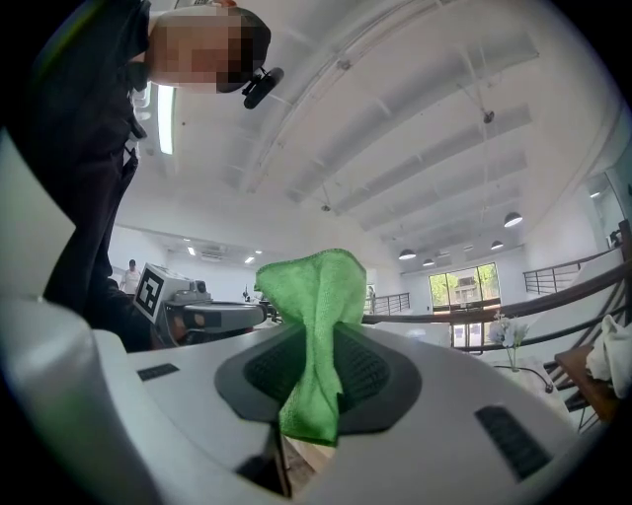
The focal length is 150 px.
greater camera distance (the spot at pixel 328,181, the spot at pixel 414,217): The spot at pixel 414,217.
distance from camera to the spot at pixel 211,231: 2.50 m.
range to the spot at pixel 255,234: 2.98 m.
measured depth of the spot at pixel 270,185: 3.11 m.
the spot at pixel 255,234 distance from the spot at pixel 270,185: 1.15 m.
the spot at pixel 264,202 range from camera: 3.19 m.
